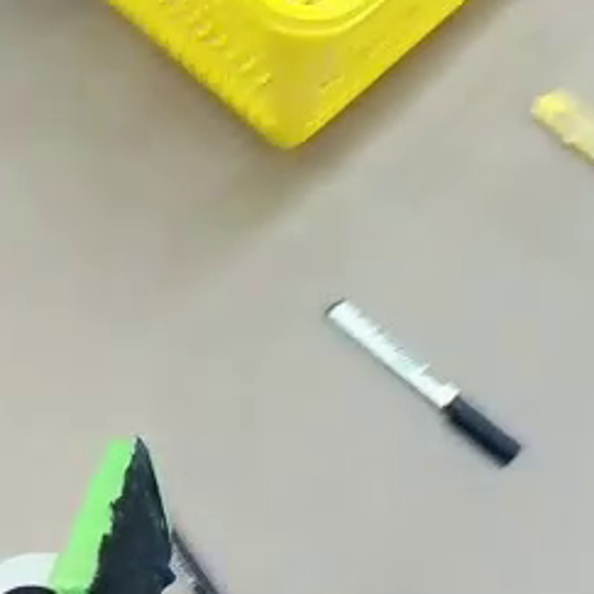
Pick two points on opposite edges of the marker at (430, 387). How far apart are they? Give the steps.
Real size: about 13.7 cm
Edge pixels: (333, 305), (513, 458)
Size in the image = sqrt((513 - 333)^2 + (458 - 305)^2) = 236 px
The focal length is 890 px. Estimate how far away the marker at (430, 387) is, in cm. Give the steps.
Distance = focal length * real size / size in the image = 890 * 13.7 / 236 = 51.7 cm
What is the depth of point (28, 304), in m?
0.495
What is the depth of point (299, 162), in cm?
55.7
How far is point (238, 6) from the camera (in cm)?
41.6
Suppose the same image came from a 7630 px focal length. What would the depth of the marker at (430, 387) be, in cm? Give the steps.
Distance = focal length * real size / size in the image = 7630 * 13.7 / 236 = 442.9 cm
